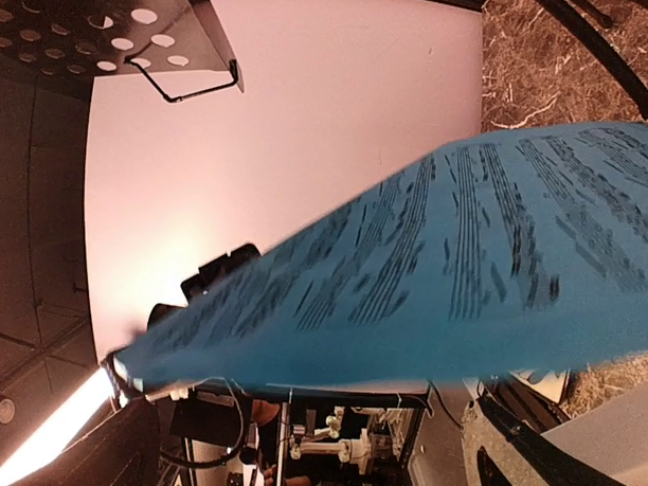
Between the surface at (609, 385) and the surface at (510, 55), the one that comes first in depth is the surface at (609, 385).
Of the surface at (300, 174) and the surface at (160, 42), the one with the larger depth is the surface at (300, 174).
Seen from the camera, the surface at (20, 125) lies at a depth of 2.31 m.
